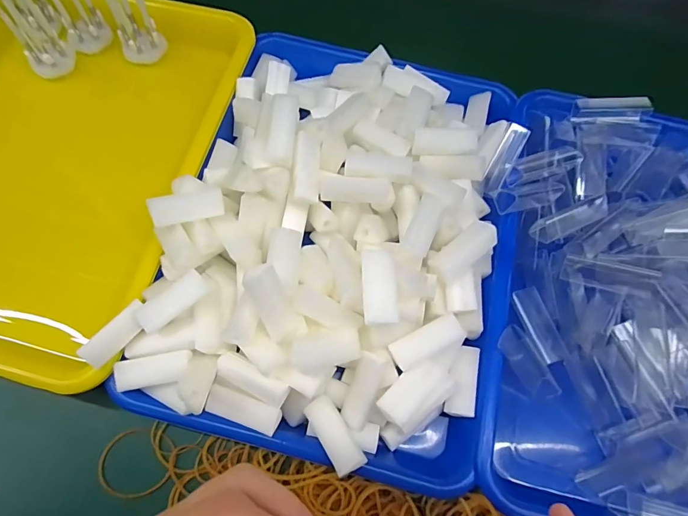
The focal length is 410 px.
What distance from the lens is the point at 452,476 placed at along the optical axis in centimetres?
24.7

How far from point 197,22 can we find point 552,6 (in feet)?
1.682

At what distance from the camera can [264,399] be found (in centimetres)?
23.4

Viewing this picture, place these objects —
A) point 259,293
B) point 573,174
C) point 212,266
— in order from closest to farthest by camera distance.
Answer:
point 259,293 → point 212,266 → point 573,174

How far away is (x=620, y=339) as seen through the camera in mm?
291

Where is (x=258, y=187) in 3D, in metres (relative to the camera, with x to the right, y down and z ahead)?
(-0.056, -0.045, 0.264)

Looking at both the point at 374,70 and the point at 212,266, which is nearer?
the point at 212,266

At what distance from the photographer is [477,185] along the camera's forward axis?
339 millimetres

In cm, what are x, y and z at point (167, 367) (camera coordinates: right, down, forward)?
(-10.9, 6.8, 23.8)

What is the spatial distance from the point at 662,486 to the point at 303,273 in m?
0.257

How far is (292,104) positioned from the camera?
276mm

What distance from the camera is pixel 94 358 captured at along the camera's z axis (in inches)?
8.91

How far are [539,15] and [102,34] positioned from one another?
0.596 metres

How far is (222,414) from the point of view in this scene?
237 millimetres

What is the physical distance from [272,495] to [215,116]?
0.898ft

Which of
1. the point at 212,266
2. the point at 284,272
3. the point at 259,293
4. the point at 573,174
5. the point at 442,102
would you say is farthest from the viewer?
the point at 442,102

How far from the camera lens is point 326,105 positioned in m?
0.335

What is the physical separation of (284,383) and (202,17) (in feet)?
1.256

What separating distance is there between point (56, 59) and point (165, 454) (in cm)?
34.6

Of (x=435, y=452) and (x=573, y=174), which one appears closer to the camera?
(x=435, y=452)

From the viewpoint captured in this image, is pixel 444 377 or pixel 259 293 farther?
pixel 444 377

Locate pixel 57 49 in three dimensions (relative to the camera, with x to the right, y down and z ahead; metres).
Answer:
(-0.250, -0.180, 0.349)

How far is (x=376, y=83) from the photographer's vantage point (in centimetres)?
33.9
